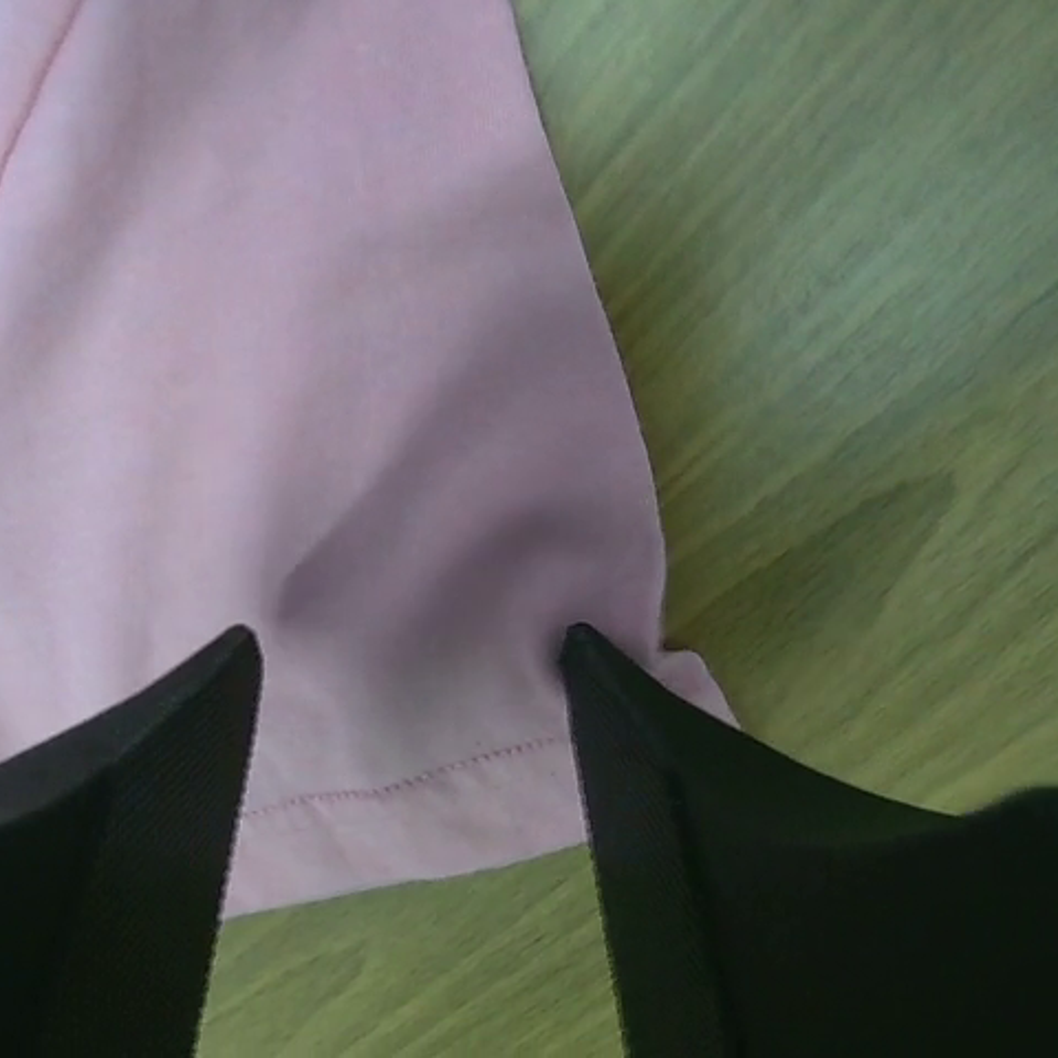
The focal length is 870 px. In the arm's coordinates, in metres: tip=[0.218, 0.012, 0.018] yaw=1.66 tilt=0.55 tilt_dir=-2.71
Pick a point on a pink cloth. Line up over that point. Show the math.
Pink cloth: pixel (164, 320)
Going straight down, the gripper lands at: (415, 632)
Gap right in the image: about -0.041 m
Gap up in the image: about 0.055 m
Image right, in the arm's axes = (cos(yaw), sin(yaw)) = (cos(1.66), sin(1.66)) = (-0.089, 0.996)
Image up, in the arm's axes = (-sin(yaw), cos(yaw)) = (-0.996, -0.089)
Move = gap right * image right + gap up * image up = -0.041 * (-0.089, 0.996) + 0.055 * (-0.996, -0.089) = (-0.051, -0.046) m
New position = tip + move = (0.218, 0.012) + (-0.051, -0.046) = (0.167, -0.034) m
Length of the move = sqrt((-0.051)^2 + (-0.046)^2) = 0.069 m
Lined up before the move (within 0.02 m)? 0.069 >= 0.02, so no
